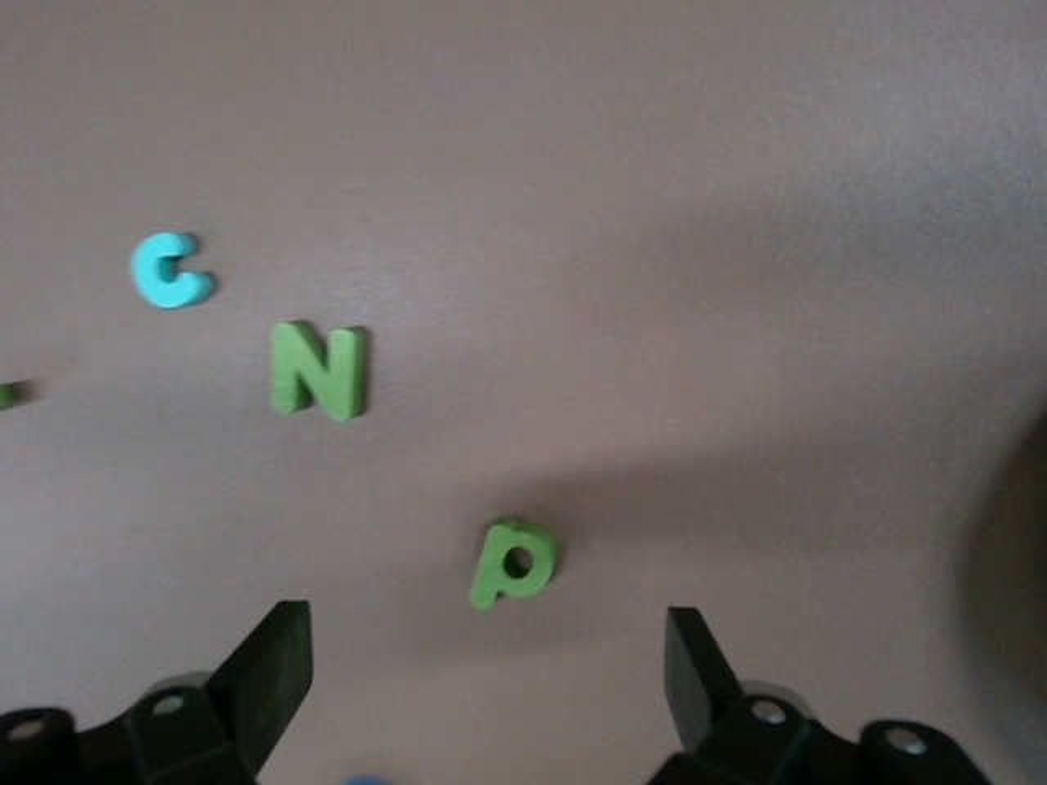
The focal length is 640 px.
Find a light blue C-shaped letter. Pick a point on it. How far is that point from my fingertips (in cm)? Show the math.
Where the fingertips would meet: pixel (488, 639), depth: about 16.4 cm
Light blue C-shaped letter: pixel (166, 287), depth: about 21.5 cm
Ahead = object depth - fingertip depth = 21.5 - 16.4 = 5.1 cm
Right of the fingertips: about -11.4 cm
Down from the fingertips: about -10.1 cm
Straight-line distance = sqrt(ahead^2 + right^2 + down^2) = sqrt(5.1^2 + (-11.4)^2 + (-10.1)^2) = 16.1 cm
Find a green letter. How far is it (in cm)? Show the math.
Location: (306, 376)
Edge pixels: (272, 369), (366, 372)
Span in pixels = sqrt((366 - 272)^2 + (372 - 369)^2) = 94 px
True span: about 3.2 cm
Distance = focal length * true span / span in pixels = 640 * 3.2 / 94 = 21.8 cm
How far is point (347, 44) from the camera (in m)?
0.20
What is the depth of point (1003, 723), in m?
0.21
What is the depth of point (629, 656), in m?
0.22
